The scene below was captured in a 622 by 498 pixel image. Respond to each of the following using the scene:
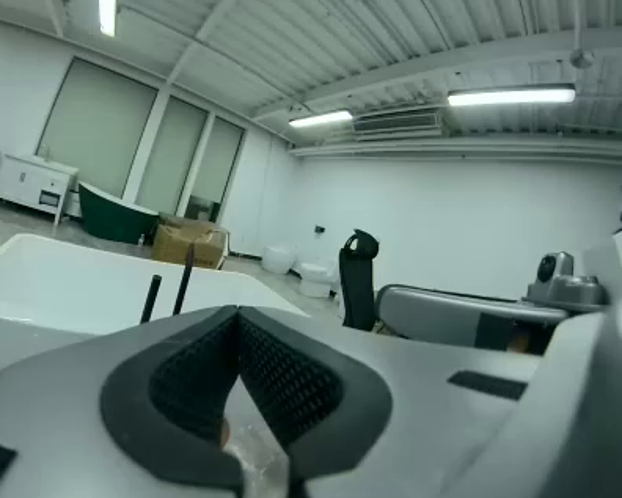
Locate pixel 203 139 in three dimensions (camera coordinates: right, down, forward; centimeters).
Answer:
(-188.5, -196.8, 365.4)

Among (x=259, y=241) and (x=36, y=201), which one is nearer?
(x=36, y=201)

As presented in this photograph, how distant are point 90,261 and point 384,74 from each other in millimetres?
3098

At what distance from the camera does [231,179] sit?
168.72 inches

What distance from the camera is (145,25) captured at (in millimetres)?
1599

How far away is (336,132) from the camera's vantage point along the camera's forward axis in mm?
4224

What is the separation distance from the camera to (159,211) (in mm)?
3560

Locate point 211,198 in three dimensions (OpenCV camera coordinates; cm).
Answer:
(-189.0, -93.1, 421.0)

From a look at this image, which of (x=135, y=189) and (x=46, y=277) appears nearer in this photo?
(x=46, y=277)

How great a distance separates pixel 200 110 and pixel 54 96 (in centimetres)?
256.3

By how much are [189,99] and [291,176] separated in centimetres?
274.3

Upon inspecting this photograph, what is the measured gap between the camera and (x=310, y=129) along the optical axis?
433.4 centimetres

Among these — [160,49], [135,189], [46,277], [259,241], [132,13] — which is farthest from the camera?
[259,241]

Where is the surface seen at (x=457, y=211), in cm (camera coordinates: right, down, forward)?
(204.4, -42.9, 323.9)

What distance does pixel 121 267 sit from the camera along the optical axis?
104.7 centimetres

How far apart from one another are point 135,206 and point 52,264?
2.661 meters

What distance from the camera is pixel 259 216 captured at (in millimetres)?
4902

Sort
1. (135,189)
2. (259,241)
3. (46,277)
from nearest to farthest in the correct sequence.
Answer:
(46,277) < (135,189) < (259,241)

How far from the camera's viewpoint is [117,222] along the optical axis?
2562 millimetres

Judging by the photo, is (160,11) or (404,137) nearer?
(160,11)

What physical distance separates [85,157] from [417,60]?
15.285 feet

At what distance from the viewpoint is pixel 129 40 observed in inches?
72.18

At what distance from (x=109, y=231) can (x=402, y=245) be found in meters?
4.295
